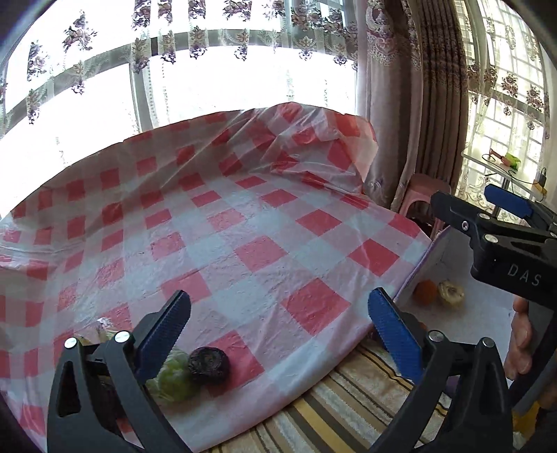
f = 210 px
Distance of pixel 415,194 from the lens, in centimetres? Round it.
From the viewpoint of this photo, pixel 415,194 is 101cm away.

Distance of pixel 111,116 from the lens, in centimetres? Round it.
From the viewpoint of this photo, pixel 111,116 is 46cm away.

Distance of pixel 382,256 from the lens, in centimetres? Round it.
From the viewpoint of this photo, pixel 382,256 is 27cm away.

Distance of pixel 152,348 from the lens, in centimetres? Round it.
From the viewpoint of this photo, pixel 152,348 is 7cm away.

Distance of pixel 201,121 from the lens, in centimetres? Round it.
From the viewpoint of this photo, pixel 201,121 is 54cm away.

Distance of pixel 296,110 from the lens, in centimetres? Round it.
From the viewpoint of this photo, pixel 296,110 is 43cm away.

